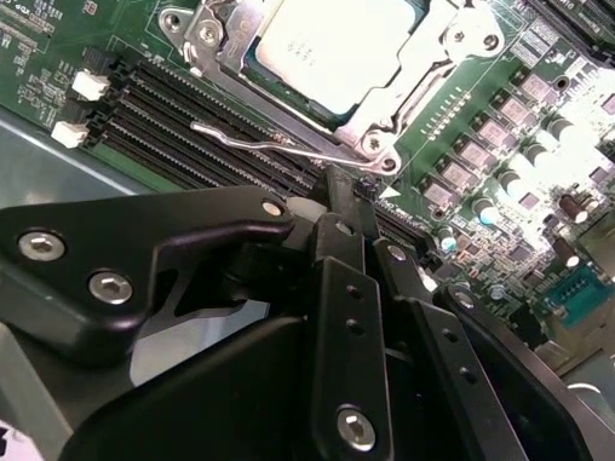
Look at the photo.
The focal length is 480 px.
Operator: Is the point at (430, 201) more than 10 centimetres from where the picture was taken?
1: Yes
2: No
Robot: 1
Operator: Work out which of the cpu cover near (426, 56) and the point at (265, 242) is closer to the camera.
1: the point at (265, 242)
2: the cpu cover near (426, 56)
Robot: 1
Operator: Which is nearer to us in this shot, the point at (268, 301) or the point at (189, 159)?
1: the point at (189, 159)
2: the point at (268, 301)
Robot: 2
